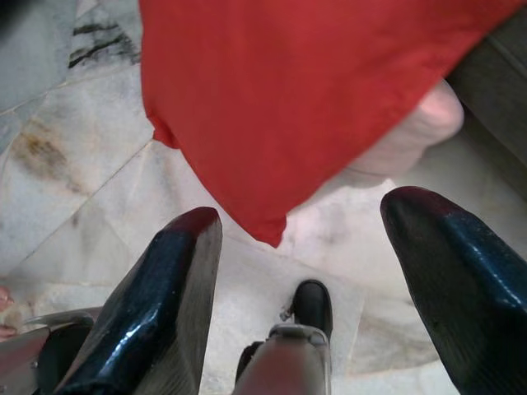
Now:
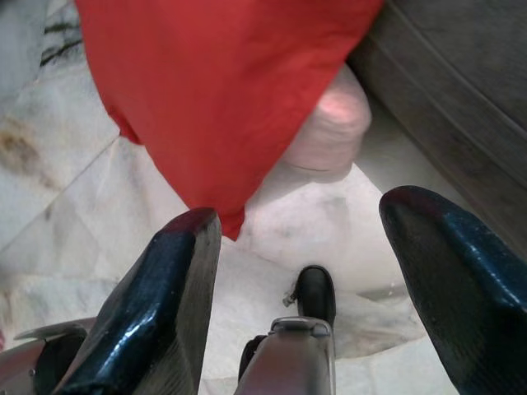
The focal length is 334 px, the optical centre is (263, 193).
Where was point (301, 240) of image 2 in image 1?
[346, 247]
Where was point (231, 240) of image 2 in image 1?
[272, 247]
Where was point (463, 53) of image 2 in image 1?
out of view
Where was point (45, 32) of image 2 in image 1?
[74, 33]
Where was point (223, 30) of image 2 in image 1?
[365, 21]
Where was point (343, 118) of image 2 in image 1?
[442, 119]
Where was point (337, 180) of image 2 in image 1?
[383, 185]
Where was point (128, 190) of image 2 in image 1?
[161, 195]
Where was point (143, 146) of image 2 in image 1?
[179, 150]
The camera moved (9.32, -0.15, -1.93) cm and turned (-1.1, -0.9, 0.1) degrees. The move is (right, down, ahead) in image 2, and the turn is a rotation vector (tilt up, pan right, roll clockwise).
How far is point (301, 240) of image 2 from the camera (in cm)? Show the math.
In image 1: (346, 247)
Lens distortion: small
Without the rotation = (346, 247) rotated by (1.1, 0.9, -0.1) degrees = (351, 240)
Shift in x = 351 - 301 = 50 px
Pixels from centre = 351 - 263 = 88 px
Depth = (focal length * move right - pixels from centre * move ahead) / shift = (334 * 9.32 - 88 * (-1.93)) / 50 = (3112.88 - (-169.84)) / 50 = 3282.72 / 50 = 65.7 cm
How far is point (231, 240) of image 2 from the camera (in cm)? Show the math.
In image 1: (272, 247)
Lens distortion: small
Without the rotation = (272, 247) rotated by (1.1, 0.9, -0.1) degrees = (277, 240)
Shift in x = 277 - 231 = 46 px
Pixels from centre = 277 - 263 = 14 px
Depth = (focal length * move right - pixels from centre * move ahead) / shift = (334 * 9.32 - 14 * (-1.93)) / 46 = (3112.88 - (-27.02)) / 46 = 3139.9 / 46 = 68.3 cm
